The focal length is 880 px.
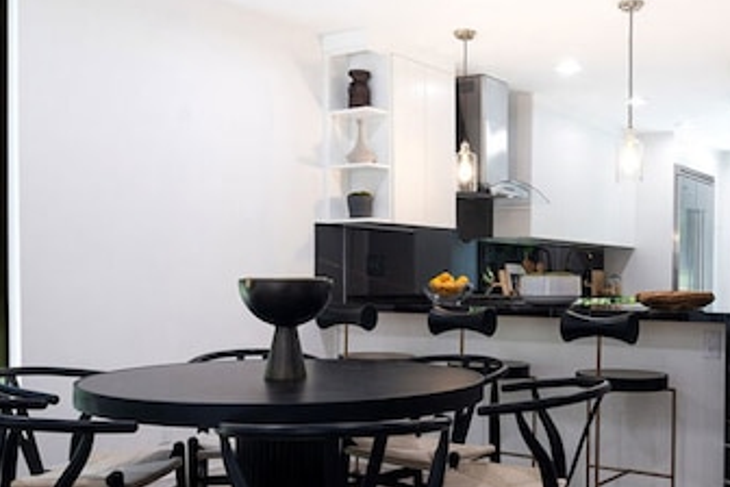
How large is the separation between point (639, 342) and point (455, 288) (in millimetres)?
1007

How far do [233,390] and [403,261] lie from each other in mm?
3475

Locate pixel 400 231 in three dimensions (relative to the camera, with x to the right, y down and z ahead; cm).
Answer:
(24, -7, 571)

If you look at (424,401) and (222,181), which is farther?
(222,181)

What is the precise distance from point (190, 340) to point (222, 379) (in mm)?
2069

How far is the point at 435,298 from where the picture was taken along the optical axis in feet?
14.6

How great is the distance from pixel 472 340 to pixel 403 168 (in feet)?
4.13

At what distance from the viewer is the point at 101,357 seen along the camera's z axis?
163 inches

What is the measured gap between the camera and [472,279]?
6.63 m

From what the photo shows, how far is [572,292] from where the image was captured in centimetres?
690

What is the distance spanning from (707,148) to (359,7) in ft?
17.4

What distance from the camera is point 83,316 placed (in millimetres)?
4089

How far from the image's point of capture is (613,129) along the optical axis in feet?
25.2

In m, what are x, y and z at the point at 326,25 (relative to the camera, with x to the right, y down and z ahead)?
(-0.20, -1.22, 5.11)

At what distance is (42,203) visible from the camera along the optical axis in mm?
3964

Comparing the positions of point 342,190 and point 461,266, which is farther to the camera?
point 461,266

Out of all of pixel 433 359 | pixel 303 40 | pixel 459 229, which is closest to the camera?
pixel 433 359

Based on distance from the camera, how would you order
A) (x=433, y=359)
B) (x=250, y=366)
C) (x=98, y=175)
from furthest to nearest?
(x=98, y=175), (x=433, y=359), (x=250, y=366)

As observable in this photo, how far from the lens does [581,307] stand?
402cm

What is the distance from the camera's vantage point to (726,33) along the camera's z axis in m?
4.80

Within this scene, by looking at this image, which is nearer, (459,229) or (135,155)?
(135,155)

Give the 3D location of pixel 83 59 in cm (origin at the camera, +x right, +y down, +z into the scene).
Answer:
(-122, -80, 415)

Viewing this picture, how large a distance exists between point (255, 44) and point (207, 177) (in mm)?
814
